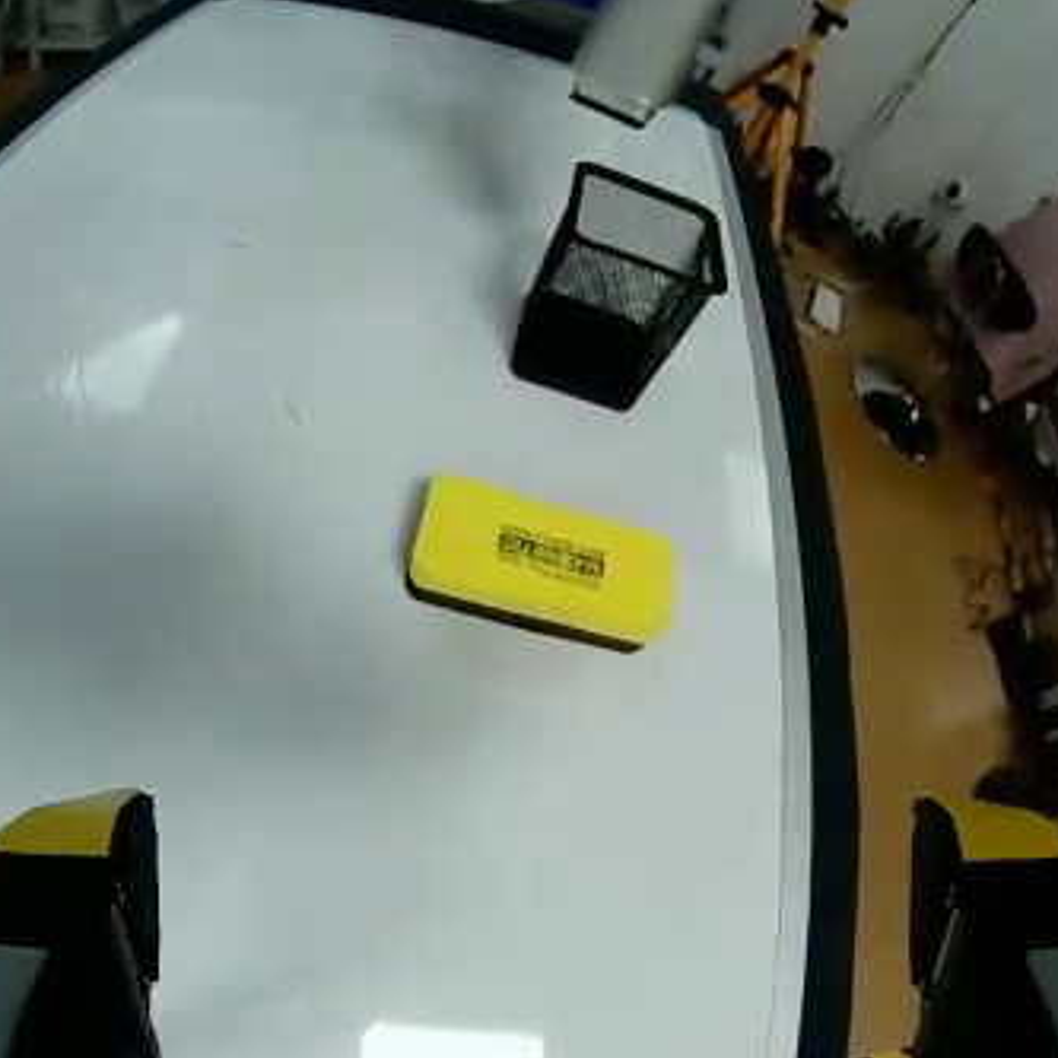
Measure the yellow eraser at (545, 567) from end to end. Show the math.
True span ≈ 10.9 cm
Edge pixels: (419, 531), (670, 603)
Span in pixels = √((670 − 419)² + (603 − 531)²) = 261 px
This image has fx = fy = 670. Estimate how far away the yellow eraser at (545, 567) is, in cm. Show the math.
Distance = focal length × true span / span in pixels = 670 × 10.9 / 261 = 28.0 cm
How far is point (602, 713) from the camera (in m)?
0.274
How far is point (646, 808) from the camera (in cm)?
25.8
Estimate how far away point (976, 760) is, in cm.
131.4
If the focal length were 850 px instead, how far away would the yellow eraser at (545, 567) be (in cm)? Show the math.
Distance = focal length × true span / span in pixels = 850 × 10.9 / 261 = 35.5 cm
